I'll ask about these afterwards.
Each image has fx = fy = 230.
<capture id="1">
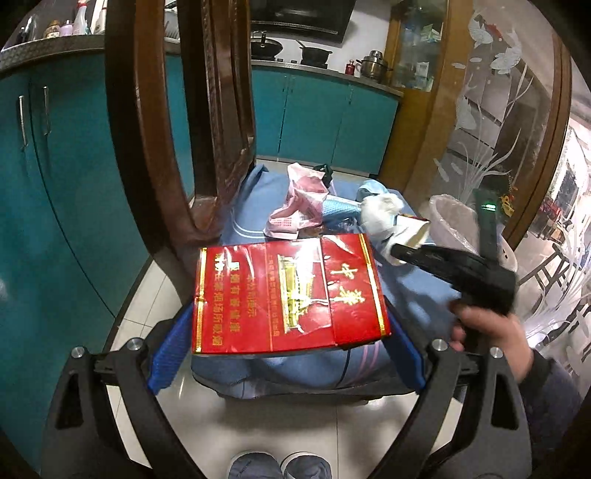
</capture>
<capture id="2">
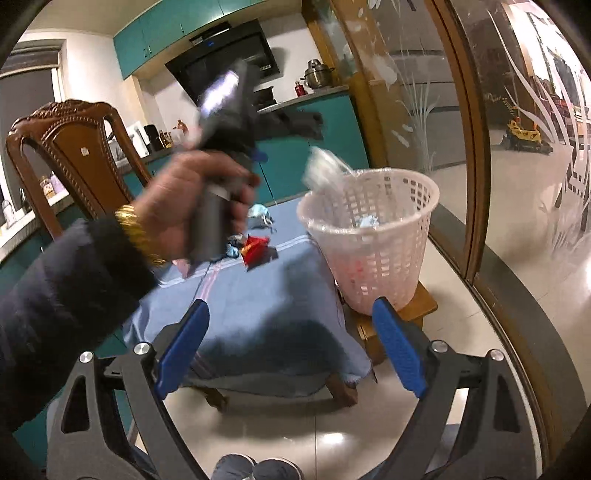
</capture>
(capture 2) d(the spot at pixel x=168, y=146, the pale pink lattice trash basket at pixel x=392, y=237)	2113mm.
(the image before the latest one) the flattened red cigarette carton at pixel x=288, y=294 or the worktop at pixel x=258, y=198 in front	The flattened red cigarette carton.
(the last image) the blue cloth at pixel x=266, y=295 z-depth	339mm.
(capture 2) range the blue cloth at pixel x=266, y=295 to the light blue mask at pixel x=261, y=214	252mm.
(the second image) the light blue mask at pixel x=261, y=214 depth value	541mm.
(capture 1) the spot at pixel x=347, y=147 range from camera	1640mm.
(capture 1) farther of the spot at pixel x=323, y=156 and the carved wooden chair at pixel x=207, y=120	The spot at pixel x=323, y=156.
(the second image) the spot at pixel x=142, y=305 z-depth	402mm.
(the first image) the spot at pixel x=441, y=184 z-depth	984mm.
